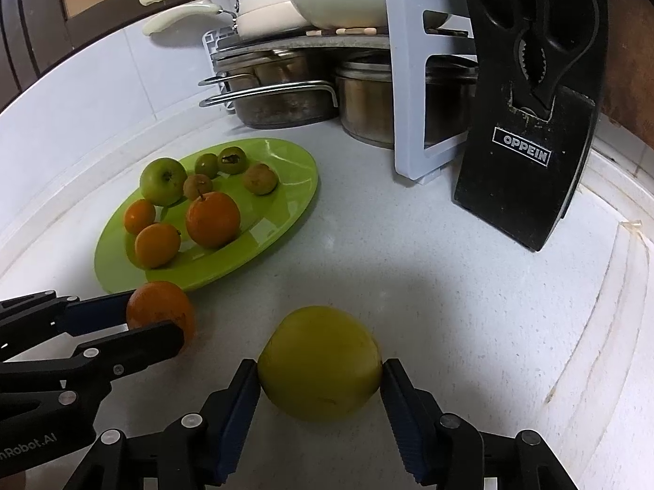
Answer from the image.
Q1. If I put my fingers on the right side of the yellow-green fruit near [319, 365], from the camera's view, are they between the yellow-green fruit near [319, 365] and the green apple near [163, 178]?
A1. No

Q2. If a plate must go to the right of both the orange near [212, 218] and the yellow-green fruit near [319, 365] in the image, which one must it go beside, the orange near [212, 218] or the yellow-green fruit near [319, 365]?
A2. The yellow-green fruit

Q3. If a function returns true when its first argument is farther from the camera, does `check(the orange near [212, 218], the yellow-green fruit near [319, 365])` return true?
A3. Yes

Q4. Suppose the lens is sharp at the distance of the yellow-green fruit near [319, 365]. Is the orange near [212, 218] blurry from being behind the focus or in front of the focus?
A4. Behind the focus

